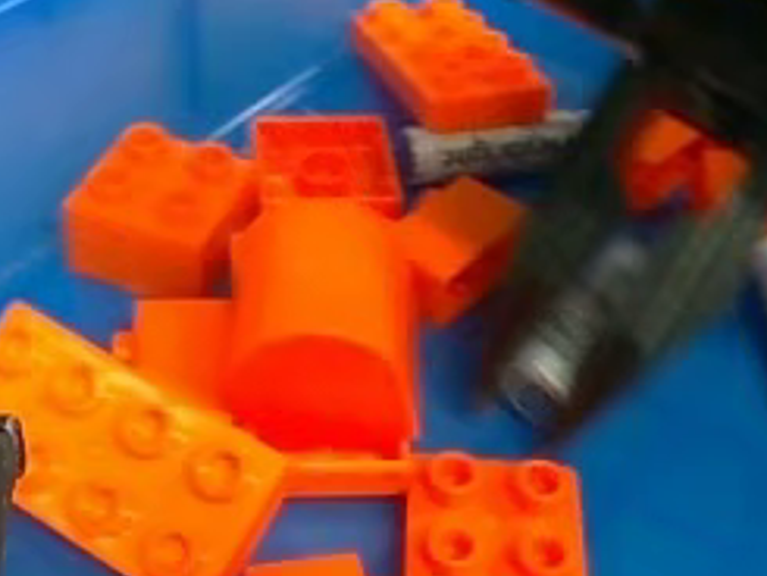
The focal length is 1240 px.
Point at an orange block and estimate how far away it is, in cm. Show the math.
Position in the image: (139, 477)
Opposite edges: (64, 533), (156, 385)
Apparent size = √((156 - 64)² + (533 - 385)²) = 174 px
True size ≈ 2.9 cm
Distance from the camera = focal length · true size / apparent size = 1240 · 2.9 / 174 = 20.7 cm
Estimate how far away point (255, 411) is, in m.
0.210
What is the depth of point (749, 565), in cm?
21.9
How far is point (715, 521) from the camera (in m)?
0.225
